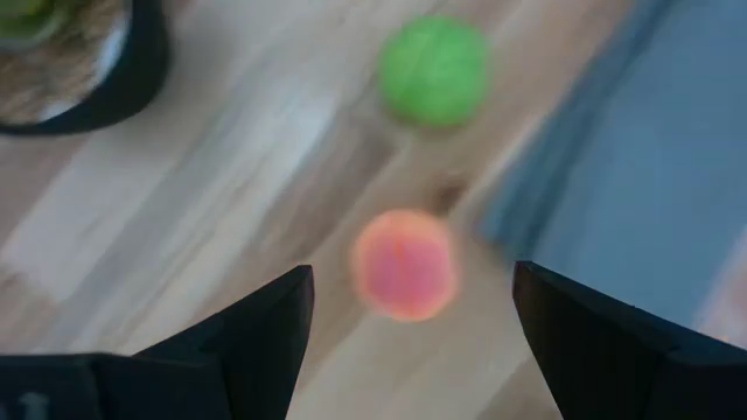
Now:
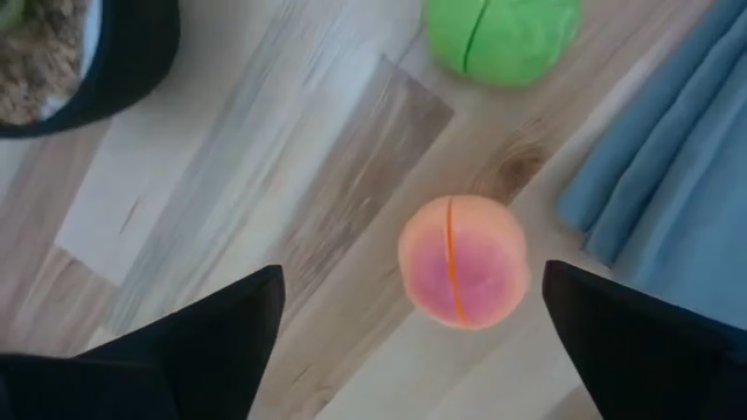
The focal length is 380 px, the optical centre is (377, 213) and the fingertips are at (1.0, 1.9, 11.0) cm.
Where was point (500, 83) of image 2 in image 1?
[433, 123]
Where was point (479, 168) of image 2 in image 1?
[415, 194]
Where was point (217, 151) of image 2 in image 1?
[189, 171]
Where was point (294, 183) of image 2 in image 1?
[259, 202]
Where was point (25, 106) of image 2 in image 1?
[26, 110]
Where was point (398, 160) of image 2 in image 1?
[350, 185]
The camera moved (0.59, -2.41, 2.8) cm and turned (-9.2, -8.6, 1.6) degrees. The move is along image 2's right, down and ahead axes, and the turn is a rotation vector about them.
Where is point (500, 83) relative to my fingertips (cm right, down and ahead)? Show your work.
In image 1: (433, 123)
Lens distortion: small
Corrected for the turn = (433, 123) rotated by (9.2, 8.6, -1.6) degrees = (494, 48)
Disparity in y = 48 - 83 = -35 px
Pixels from centre = 48 - 213 = -165 px
Depth = (focal length * move down - pixels from centre * move ahead) / disparity = (380 * (-2.41) - (-165) * 2.8) / (-35) = (-915.8 - (-462)) / (-35) = -453.8 / (-35) = 13.0 cm
Right of the camera = (x - centre x) * depth / focal length = (500 - 377) * 13.0 / 380 = 4.2 cm
Down from the camera = (y - centre y) * depth / focal length = (83 - 213) * 13.0 / 380 = -4.4 cm
Offset = (right, down, depth) - fingertips = (4.2, -4.4, 13.0) - (1.0, 1.9, 11.0) = (3.2, -6.3, 2.0) cm
Between the fingers? no
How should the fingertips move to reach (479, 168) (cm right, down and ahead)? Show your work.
In image 1: (415, 194)
Lens distortion: small
Corrected for the turn = (415, 194) rotated by (9.2, 8.6, -1.6) degrees = (474, 128)
Disparity in y = 128 - 168 = -40 px
Pixels from centre = 128 - 213 = -85 px
Depth = (focal length * move down - pixels from centre * move ahead) / disparity = (380 * (-2.41) - (-85) * 2.8) / (-40) = (-915.8 - (-238)) / (-40) = -677.8 / (-40) = 16.9 cm
Right of the camera = (x - centre x) * depth / focal length = (479 - 377) * 16.9 / 380 = 4.5 cm
Down from the camera = (y - centre y) * depth / focal length = (168 - 213) * 16.9 / 380 = -2.0 cm
Offset = (right, down, depth) - fingertips = (4.5, -2.0, 16.9) - (1.0, 1.9, 11.0) = (3.5, -3.9, 5.9) cm
Between the fingers? no
